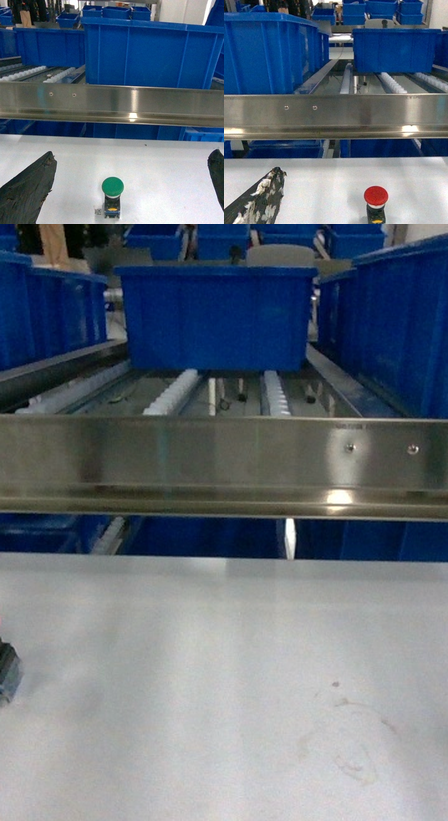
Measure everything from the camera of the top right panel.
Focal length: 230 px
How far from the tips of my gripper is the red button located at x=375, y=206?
Roughly 27 cm
